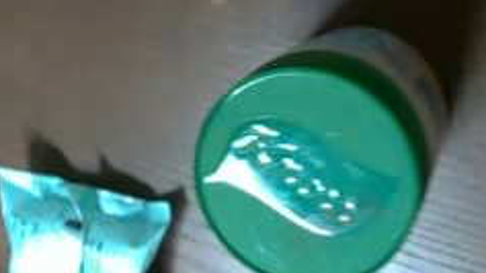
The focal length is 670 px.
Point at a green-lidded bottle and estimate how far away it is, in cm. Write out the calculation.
Pixel: (322, 130)
Edge pixels: (267, 66), (393, 256)
Size in the image = √((393 − 267)² + (256 − 66)²) = 228 px
Physical size ≈ 6.2 cm
Distance = focal length × physical size / size in the image = 670 × 6.2 / 228 = 18.2 cm
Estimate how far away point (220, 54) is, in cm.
27.0
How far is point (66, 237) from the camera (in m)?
0.29
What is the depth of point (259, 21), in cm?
26.1
